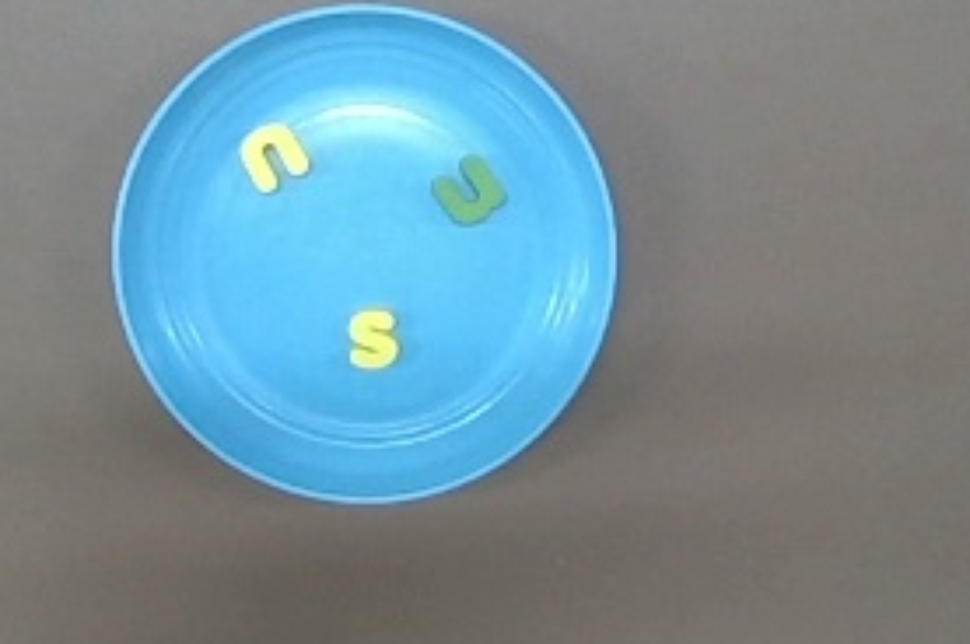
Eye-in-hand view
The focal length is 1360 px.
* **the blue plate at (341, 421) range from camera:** 21.9 in
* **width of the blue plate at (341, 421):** 7.8 in
